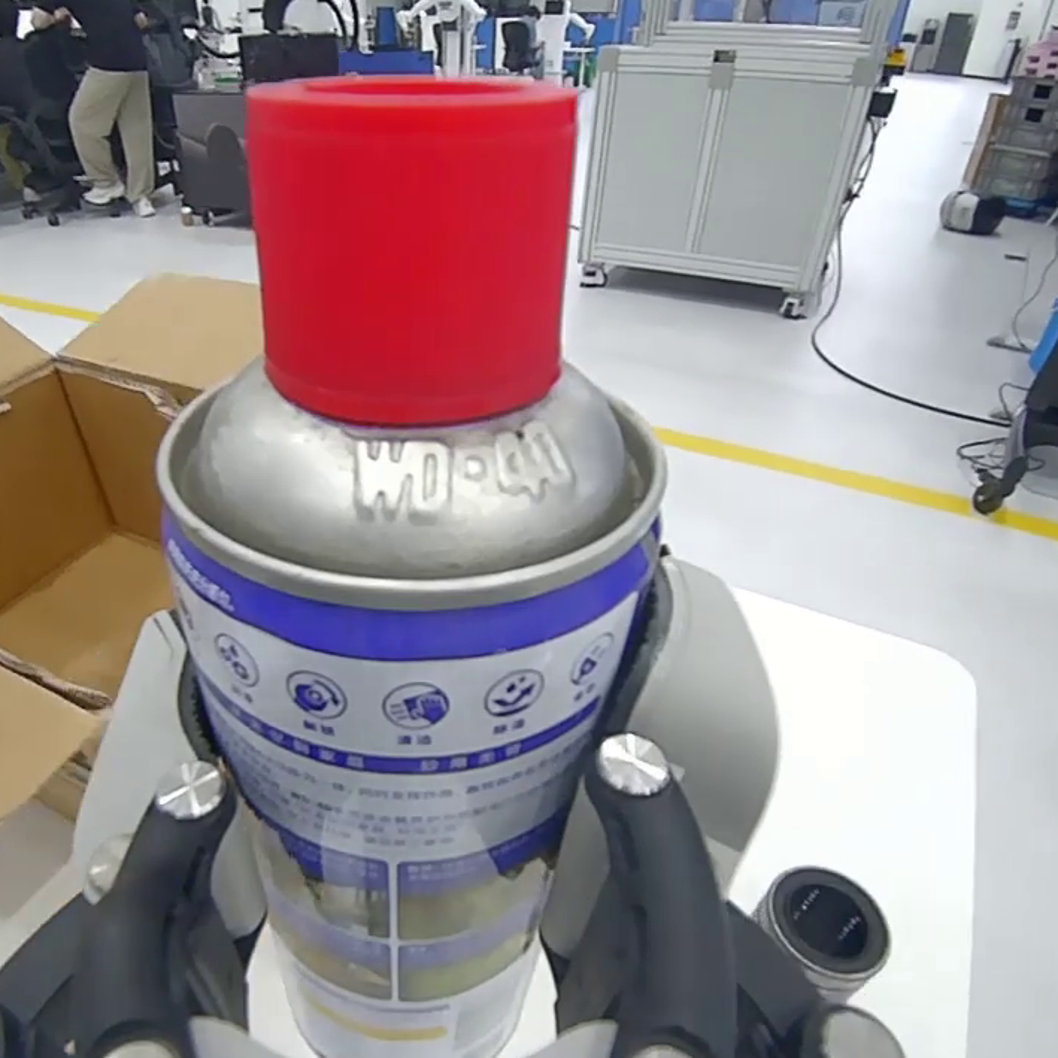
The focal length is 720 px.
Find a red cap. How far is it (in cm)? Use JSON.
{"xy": [408, 208], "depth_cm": 6.1}
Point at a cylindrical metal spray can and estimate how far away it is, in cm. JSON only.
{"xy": [415, 520], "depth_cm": 6.9}
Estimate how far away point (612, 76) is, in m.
2.450
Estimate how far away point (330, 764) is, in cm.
8.2
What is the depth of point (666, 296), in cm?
280.9
